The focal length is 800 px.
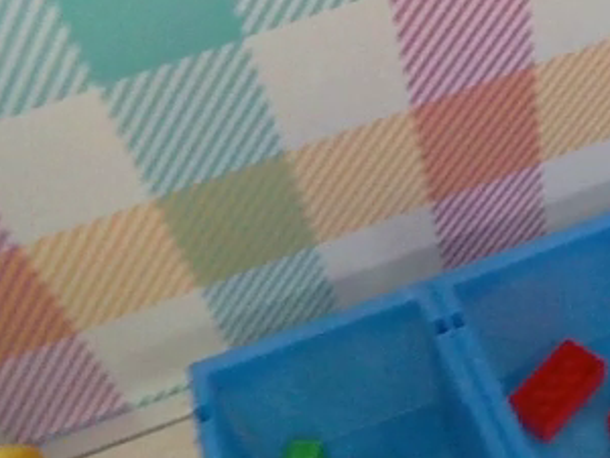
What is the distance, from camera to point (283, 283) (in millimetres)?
589

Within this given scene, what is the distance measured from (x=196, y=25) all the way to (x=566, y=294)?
0.927ft

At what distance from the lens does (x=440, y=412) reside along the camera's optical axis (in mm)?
537

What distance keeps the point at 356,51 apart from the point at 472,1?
3.06 inches

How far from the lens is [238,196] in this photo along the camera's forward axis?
52.9 centimetres

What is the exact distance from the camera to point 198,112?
1.576 ft

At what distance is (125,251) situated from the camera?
535mm

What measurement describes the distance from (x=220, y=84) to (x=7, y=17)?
11.9 centimetres

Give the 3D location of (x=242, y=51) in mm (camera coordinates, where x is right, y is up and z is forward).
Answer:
(-35, 102, 461)

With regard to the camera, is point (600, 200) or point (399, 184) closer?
point (399, 184)

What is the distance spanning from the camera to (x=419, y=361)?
0.510 meters

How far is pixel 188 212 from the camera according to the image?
0.527 metres

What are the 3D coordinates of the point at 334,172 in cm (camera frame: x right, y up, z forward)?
(2.0, 3.8, 53.5)

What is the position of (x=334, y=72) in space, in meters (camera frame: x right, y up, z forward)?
(0.018, 0.096, 0.484)

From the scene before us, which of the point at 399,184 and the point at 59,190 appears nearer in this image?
the point at 59,190

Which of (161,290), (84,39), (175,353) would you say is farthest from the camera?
(175,353)

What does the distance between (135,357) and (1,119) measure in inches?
8.57

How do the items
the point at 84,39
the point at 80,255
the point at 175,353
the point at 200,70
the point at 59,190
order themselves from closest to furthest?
the point at 84,39
the point at 200,70
the point at 59,190
the point at 80,255
the point at 175,353

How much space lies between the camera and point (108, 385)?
0.613m

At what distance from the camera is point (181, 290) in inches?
22.42

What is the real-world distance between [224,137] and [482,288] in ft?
0.601

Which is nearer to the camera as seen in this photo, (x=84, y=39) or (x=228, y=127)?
(x=84, y=39)

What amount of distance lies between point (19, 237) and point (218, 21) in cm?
18.5
